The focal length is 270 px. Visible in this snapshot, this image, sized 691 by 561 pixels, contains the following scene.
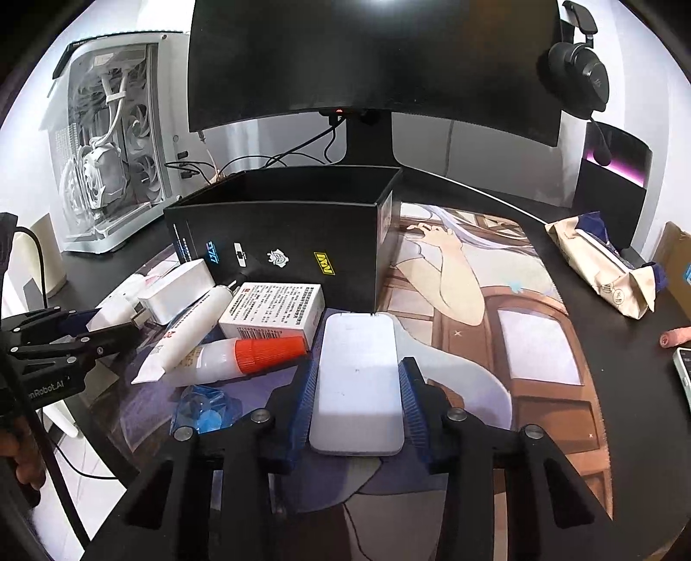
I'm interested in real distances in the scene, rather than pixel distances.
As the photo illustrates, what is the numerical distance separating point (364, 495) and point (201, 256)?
197mm

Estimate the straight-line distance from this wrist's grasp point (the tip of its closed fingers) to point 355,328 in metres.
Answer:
0.028

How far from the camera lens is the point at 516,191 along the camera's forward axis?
0.461m

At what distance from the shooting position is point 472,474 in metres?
0.050

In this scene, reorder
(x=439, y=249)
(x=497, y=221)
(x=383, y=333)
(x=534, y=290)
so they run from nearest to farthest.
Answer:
1. (x=383, y=333)
2. (x=534, y=290)
3. (x=439, y=249)
4. (x=497, y=221)

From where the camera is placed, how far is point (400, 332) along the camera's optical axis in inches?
6.30

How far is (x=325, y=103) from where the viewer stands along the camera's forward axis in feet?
0.961

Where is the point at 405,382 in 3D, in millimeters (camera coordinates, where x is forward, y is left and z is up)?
(106, -20, -34)

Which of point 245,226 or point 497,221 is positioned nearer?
point 245,226

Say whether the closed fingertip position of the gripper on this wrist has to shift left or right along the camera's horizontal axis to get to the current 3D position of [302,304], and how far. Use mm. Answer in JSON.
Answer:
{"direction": "left", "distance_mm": 33}

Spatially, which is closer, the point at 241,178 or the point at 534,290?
the point at 534,290

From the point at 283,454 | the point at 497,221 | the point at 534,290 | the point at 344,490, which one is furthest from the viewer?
the point at 497,221

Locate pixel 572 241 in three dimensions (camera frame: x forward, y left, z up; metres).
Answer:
(0.225, -0.245, 0.068)

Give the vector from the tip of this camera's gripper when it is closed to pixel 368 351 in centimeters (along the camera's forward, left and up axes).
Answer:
(0.4, -0.4, 1.1)

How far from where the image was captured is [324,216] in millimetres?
139

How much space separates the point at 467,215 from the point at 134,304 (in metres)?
0.399

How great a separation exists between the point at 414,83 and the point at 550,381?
0.353 meters

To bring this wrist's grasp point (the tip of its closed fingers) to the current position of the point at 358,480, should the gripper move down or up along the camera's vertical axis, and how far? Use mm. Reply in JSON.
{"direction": "down", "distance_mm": 38}

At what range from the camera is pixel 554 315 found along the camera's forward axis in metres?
0.167

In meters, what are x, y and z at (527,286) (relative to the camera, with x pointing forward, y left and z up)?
(0.196, -0.147, 0.012)

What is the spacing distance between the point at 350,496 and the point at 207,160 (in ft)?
1.946

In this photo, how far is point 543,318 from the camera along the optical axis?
16.5cm

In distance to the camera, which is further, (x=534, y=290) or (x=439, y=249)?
(x=439, y=249)

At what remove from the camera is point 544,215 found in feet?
1.167

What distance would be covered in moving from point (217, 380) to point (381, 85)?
36.7 cm

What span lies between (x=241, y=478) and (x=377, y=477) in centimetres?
6.5

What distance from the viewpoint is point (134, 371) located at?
0.419 feet
